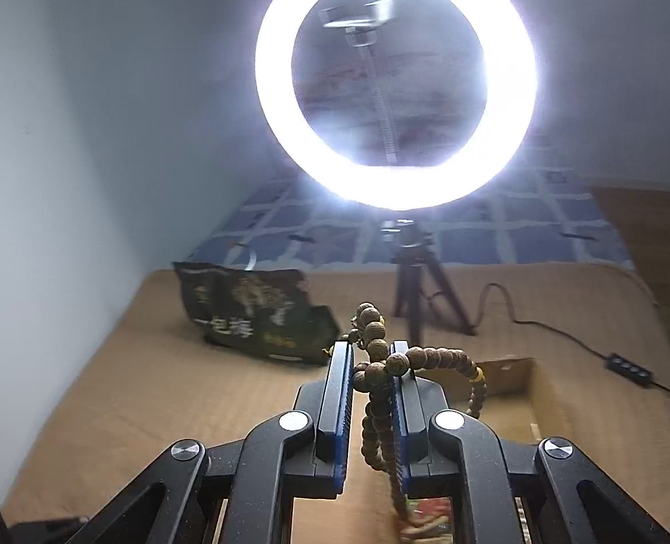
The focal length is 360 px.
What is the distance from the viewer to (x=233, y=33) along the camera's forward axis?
36.33 inches

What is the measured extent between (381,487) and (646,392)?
0.339 m

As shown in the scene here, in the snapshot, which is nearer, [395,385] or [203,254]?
[395,385]

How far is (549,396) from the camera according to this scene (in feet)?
0.966

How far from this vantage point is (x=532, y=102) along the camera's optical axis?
0.719 ft

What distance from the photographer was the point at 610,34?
0.892m

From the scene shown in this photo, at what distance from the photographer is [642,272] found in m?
0.846

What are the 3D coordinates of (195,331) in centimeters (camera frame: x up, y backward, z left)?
(-10.4, -58.5, 24.6)

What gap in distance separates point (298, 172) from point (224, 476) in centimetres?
118.8

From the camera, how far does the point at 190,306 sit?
52.3 centimetres

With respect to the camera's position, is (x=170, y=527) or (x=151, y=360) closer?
(x=170, y=527)

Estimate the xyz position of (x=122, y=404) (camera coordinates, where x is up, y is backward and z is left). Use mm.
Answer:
(-212, -469, 346)

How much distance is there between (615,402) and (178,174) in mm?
974

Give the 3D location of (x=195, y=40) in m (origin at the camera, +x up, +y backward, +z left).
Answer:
(0.631, -0.779, 0.406)

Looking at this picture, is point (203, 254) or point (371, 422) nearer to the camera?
point (371, 422)

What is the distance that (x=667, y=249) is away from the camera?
34.69 inches

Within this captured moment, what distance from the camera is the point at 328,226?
0.802m

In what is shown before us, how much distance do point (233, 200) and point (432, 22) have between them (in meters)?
0.904

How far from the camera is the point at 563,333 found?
1.332 ft

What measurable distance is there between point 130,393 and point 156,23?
822 mm

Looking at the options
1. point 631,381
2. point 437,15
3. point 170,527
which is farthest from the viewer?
point 631,381

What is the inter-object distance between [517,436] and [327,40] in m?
0.437

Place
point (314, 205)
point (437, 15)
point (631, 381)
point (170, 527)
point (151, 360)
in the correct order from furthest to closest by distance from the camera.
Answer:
point (314, 205)
point (151, 360)
point (631, 381)
point (437, 15)
point (170, 527)
